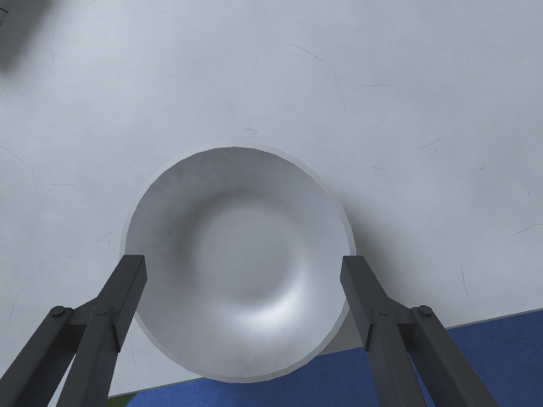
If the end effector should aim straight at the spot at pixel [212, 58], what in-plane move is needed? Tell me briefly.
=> About 0.7 inches left and 3.1 inches up.
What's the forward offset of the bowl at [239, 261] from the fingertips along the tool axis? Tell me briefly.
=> I'd say 1.6 inches.
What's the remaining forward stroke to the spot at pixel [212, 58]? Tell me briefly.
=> Estimated 3.9 inches.
